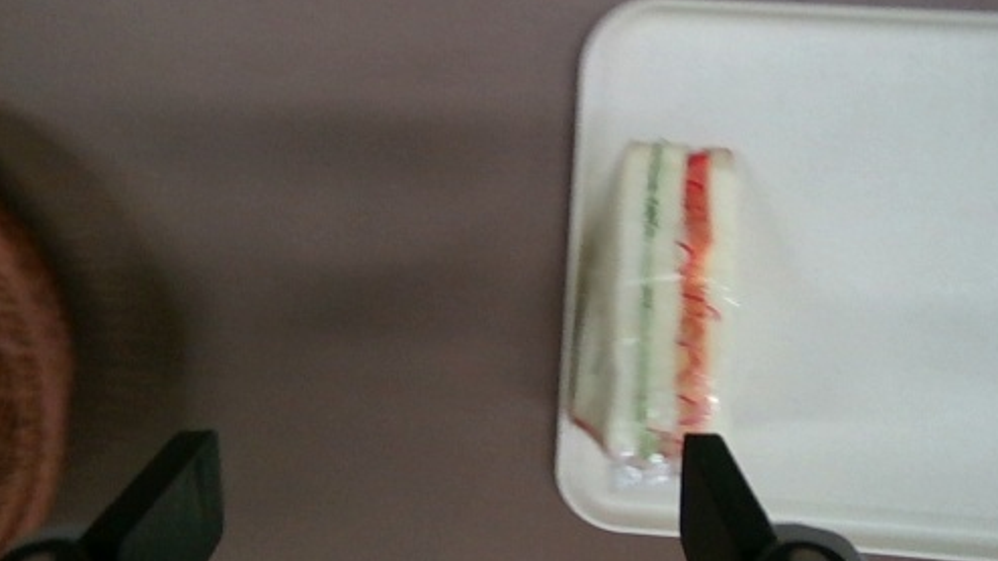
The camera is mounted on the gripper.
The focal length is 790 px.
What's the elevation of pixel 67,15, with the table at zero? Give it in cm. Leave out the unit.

0.0

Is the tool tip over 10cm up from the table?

Yes

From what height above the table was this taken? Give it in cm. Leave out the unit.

37.5

